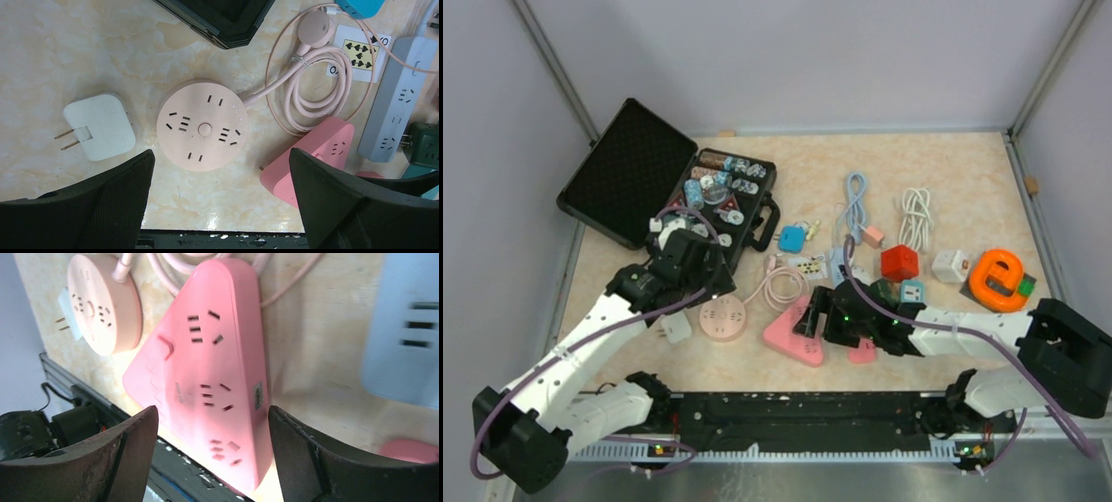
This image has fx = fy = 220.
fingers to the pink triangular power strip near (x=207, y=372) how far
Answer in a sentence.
Measured at the fingertips, my distance to the pink triangular power strip near (x=207, y=372) is 0.029 m.

